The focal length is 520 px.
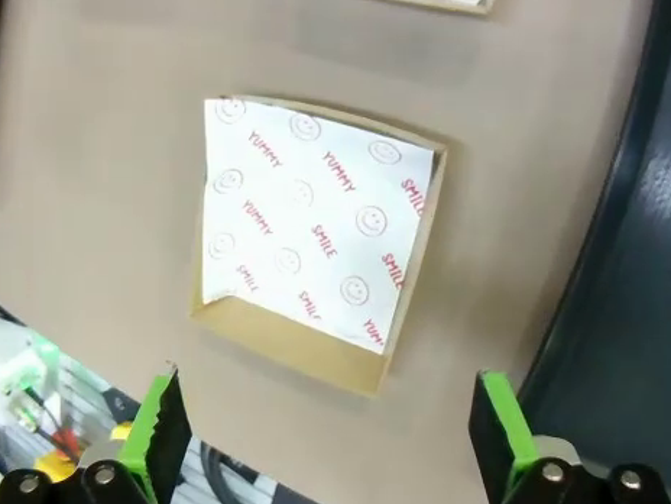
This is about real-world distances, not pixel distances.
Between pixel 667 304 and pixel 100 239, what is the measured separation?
0.387 metres

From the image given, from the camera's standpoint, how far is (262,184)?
0.303 metres

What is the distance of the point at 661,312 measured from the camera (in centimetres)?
23.8

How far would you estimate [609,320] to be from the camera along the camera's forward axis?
250 mm

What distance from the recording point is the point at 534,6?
0.233 metres

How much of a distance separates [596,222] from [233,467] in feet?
1.679

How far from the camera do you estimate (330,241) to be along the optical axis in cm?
30.7

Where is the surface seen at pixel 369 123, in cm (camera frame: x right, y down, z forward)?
(1.7, -6.5, 26.0)

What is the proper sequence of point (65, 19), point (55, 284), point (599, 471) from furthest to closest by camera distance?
point (55, 284) > point (65, 19) > point (599, 471)

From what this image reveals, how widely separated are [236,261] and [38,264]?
0.225m

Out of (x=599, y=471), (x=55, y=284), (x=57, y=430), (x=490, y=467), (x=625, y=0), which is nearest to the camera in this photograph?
(x=490, y=467)

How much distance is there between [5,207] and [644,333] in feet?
1.686

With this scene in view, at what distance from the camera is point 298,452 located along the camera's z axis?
359 millimetres

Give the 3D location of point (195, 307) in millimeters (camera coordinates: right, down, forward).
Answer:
(-88, 36, 324)

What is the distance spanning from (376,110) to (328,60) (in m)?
0.040

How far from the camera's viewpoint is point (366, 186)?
289 mm

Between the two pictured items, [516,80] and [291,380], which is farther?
[291,380]

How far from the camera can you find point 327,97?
28.7 cm

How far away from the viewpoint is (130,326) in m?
0.391

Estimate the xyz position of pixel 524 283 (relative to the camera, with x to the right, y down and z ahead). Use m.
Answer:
(0.102, 0.017, 0.272)

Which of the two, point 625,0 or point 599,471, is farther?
point 599,471

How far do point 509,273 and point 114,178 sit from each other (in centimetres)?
27.9

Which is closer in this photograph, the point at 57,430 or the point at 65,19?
the point at 65,19
